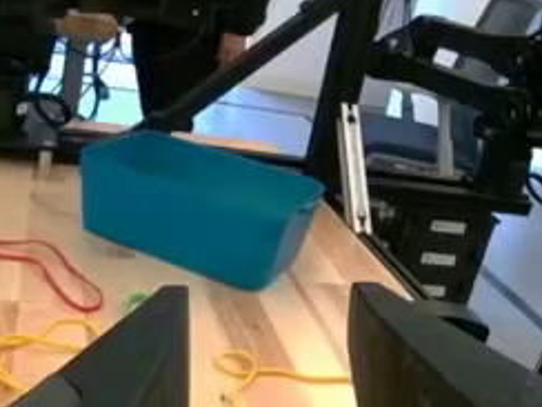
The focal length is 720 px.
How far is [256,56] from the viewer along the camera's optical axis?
29.75 inches

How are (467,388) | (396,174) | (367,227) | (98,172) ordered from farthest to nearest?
(396,174)
(367,227)
(98,172)
(467,388)

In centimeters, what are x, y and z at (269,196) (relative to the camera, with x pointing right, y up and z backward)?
(-0.3, 0.6, -65.1)

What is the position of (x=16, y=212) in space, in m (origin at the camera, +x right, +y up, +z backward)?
(-0.220, -0.008, -0.604)

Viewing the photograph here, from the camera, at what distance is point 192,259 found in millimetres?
570

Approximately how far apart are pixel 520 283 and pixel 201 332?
2646 mm

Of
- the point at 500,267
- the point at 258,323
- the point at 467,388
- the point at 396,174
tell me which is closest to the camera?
the point at 467,388

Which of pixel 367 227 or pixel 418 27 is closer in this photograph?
pixel 367 227

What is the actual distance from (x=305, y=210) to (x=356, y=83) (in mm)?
261

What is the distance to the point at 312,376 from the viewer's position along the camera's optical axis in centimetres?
46.8

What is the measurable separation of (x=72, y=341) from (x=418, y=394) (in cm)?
39.3

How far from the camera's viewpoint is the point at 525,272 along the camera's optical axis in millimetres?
3030

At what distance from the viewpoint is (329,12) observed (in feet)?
2.475

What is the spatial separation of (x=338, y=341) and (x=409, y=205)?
37.6 cm

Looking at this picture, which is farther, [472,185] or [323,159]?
[472,185]

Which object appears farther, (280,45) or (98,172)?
(280,45)

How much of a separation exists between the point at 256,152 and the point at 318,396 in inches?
18.28

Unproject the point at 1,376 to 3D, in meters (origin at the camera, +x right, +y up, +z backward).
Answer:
(-0.151, -0.097, -0.392)

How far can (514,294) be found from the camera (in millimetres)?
2748

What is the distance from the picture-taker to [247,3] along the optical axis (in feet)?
7.539

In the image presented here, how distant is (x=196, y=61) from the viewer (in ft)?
7.124

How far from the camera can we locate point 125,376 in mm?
73

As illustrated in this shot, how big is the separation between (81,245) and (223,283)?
0.119 meters
